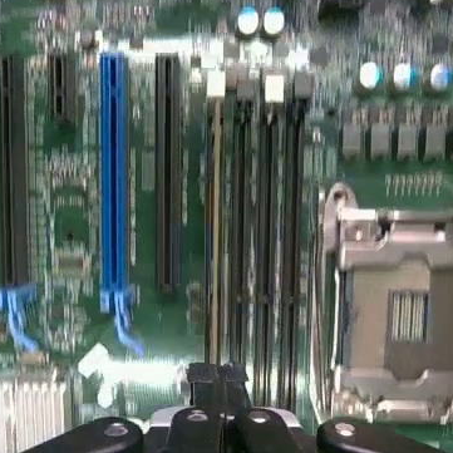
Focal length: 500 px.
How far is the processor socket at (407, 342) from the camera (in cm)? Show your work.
Actual size ≈ 8.5 cm
Edges: (405, 422), (412, 210)
Apparent size = √((412 - 405)² + (422 - 210)²) = 212 px
Depth = focal length × actual size / apparent size = 500 × 8.5 / 212 = 20.0 cm
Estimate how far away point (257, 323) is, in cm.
19.8
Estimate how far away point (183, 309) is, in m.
0.201
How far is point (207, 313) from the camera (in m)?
0.200
